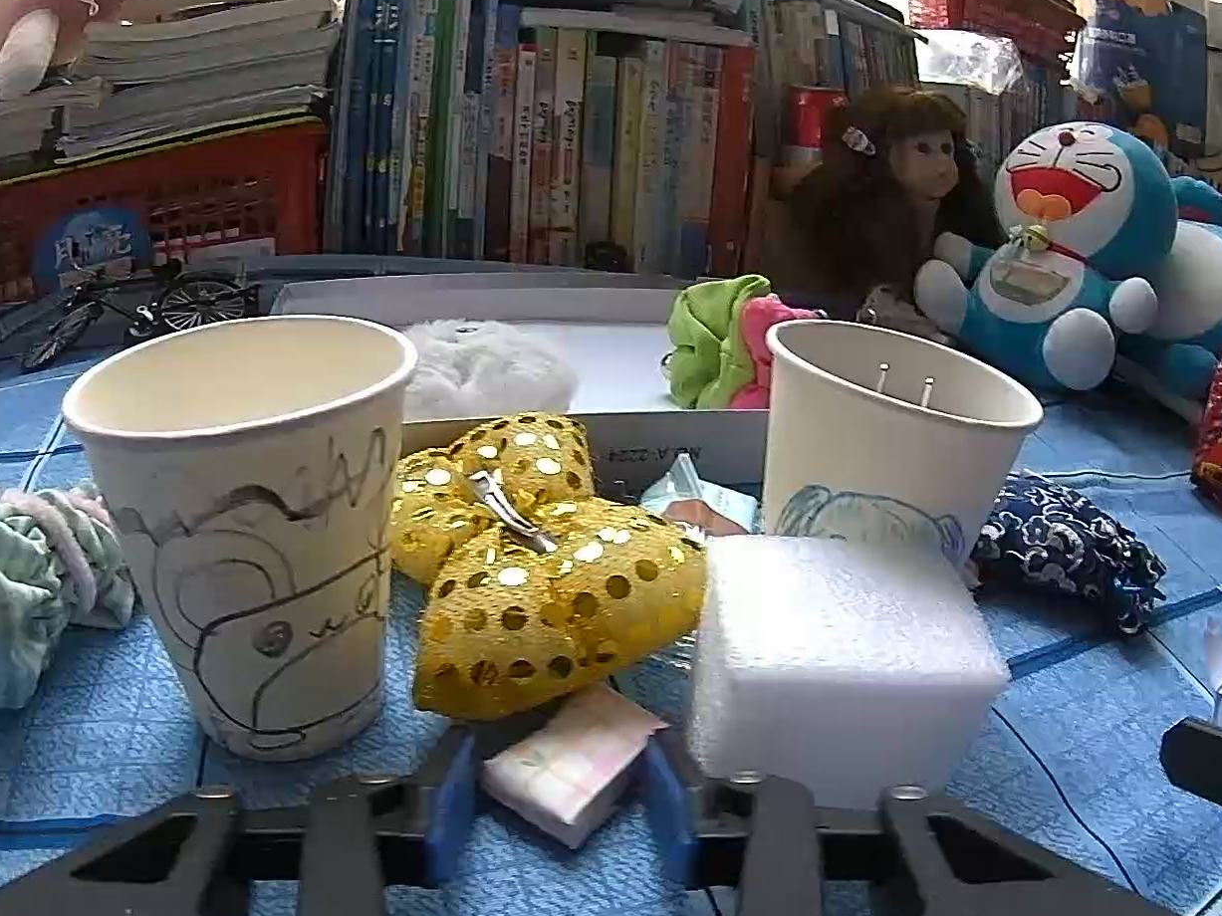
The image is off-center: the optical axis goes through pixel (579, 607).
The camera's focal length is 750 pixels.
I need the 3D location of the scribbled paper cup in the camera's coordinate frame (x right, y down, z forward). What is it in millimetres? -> (-58, -6, 129)
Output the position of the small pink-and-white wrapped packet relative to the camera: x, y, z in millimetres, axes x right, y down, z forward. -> (1, 44, 158)
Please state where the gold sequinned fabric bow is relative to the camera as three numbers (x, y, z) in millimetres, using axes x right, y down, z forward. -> (-6, 6, 170)
